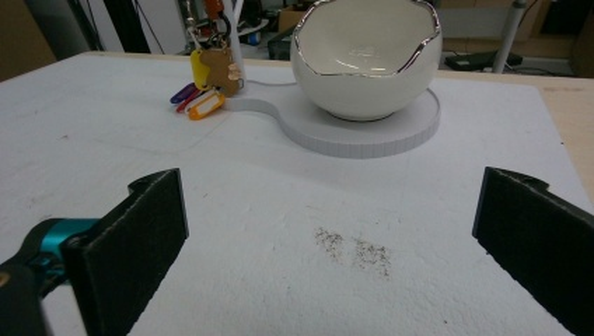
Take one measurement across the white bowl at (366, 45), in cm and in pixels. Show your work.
Real size ≈ 12.2 cm
Edges: (292, 60), (437, 60)
Size in pixels = 437 − 292 = 145 px
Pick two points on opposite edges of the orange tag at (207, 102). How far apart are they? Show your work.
Real size ≈ 4.5 cm
Edges: (189, 117), (220, 93)
Size in pixels = √((220 − 189)² + (117 − 93)²) = 39 px
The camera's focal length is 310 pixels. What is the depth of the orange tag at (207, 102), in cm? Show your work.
Distance from the camera = focal length × real size / size in pixels = 310 × 4.5 / 39 = 35.8 cm
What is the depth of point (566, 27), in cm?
193.9
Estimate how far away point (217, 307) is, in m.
0.17
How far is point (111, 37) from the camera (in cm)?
141.6
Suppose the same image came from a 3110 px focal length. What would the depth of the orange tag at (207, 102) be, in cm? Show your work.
Distance from the camera = focal length × real size / size in pixels = 3110 × 4.5 / 39 = 358.8 cm
